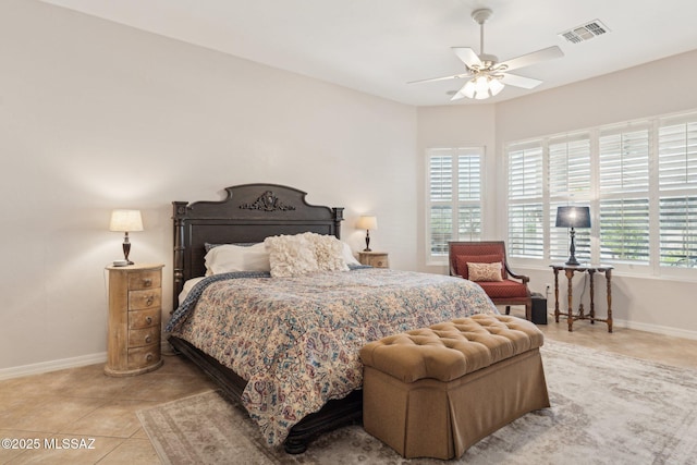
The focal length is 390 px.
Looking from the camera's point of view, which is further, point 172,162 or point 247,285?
point 172,162

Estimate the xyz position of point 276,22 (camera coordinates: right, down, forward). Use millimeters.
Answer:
(-674, -1956, 3619)

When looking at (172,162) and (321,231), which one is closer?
(172,162)

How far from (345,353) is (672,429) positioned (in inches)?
78.0

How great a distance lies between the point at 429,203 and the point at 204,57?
374 cm

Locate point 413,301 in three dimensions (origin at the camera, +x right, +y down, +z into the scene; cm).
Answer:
(47, 49, 279)

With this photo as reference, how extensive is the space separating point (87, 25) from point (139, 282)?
239 cm

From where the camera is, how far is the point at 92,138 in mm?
3527

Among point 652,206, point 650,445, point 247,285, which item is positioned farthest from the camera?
point 652,206

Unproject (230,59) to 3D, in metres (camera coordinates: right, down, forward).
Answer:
(-1.32, -1.93, 4.33)

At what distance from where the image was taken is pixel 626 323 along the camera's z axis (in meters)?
4.70

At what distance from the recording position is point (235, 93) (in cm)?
437

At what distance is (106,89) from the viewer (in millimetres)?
3600

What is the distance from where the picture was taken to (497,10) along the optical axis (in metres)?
3.38

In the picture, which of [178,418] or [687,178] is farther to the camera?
[687,178]

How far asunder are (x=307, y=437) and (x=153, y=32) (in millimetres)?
3928

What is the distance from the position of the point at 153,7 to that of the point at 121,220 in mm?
1877

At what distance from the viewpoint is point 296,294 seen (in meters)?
2.68

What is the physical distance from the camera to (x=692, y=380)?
9.89 feet

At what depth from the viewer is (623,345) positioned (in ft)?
13.0

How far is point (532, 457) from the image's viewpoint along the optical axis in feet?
6.60

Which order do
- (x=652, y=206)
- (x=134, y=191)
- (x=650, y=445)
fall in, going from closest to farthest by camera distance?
(x=650, y=445) → (x=134, y=191) → (x=652, y=206)

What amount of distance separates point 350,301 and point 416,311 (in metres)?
0.55
